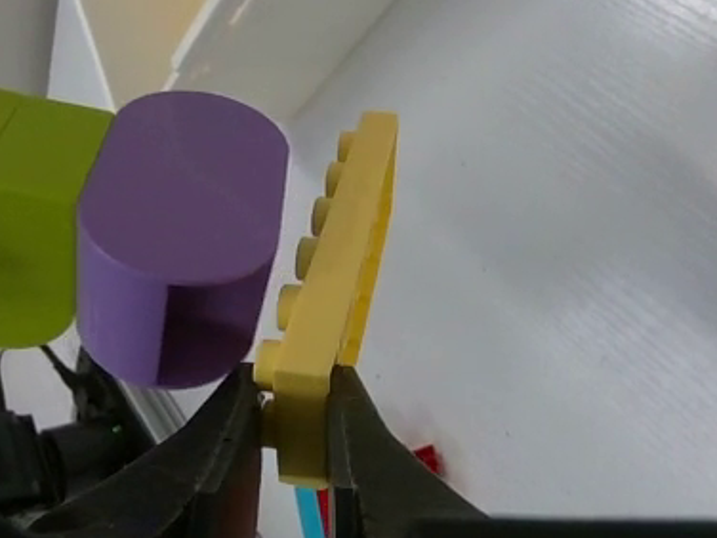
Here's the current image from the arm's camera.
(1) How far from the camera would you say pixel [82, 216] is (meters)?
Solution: around 0.134 meters
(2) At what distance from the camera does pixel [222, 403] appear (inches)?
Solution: around 4.6 inches
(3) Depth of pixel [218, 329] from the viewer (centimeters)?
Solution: around 14.1 centimeters
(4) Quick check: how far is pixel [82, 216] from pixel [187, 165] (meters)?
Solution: around 0.026 meters
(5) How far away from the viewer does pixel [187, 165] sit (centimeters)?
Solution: around 15.1 centimeters
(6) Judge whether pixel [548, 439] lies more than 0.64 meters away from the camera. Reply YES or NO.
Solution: NO
